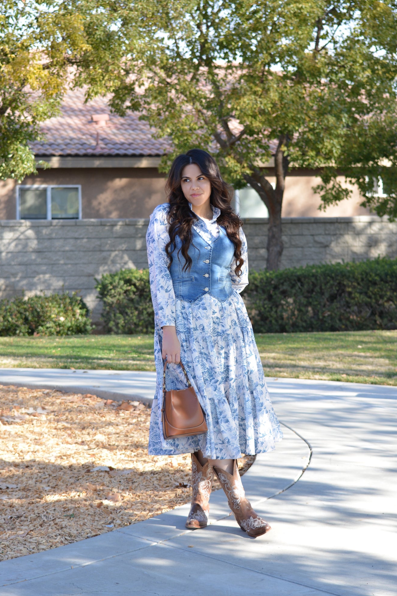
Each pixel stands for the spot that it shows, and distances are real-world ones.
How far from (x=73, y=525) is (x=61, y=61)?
8.88 m

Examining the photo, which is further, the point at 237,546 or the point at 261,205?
the point at 261,205

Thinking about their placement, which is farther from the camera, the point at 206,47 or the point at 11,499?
the point at 206,47

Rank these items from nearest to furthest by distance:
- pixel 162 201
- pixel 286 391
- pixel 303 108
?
1. pixel 286 391
2. pixel 303 108
3. pixel 162 201

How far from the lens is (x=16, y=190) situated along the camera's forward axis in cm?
1734

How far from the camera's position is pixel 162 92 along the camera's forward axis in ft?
43.2

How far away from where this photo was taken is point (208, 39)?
13208 millimetres

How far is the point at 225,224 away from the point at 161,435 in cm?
120

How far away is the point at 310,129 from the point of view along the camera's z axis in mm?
13279

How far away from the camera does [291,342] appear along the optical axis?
11.5 meters

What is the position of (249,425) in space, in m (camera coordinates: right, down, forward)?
(0.27, 0.67, 3.63)

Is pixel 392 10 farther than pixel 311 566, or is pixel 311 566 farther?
pixel 392 10

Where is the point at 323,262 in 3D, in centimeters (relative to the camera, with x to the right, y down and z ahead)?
(304, -87, 1685)

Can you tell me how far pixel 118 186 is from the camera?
18.0m

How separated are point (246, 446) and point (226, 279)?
0.90 meters

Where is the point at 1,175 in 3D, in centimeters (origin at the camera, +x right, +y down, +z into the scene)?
(-353, -219, 1243)

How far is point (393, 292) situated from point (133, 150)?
7634 mm

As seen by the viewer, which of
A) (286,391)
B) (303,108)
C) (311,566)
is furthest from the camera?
(303,108)

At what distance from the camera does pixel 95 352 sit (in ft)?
34.7

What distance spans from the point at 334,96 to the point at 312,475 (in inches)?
406

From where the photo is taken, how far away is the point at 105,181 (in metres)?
17.9

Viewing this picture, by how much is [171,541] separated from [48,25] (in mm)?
9164

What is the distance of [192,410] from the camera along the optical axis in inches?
134
